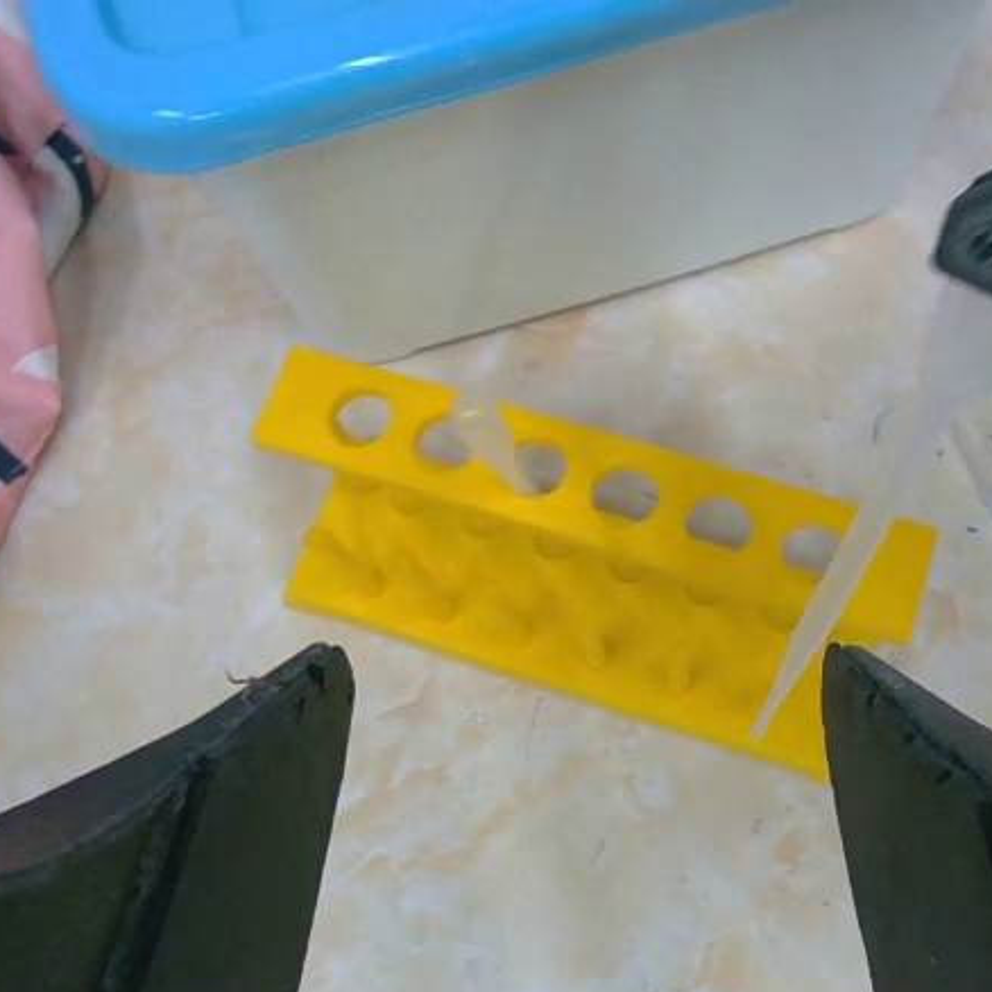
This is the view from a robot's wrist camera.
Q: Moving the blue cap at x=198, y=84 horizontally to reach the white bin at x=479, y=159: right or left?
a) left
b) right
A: b
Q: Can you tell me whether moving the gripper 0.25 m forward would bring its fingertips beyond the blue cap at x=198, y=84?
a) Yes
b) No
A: a
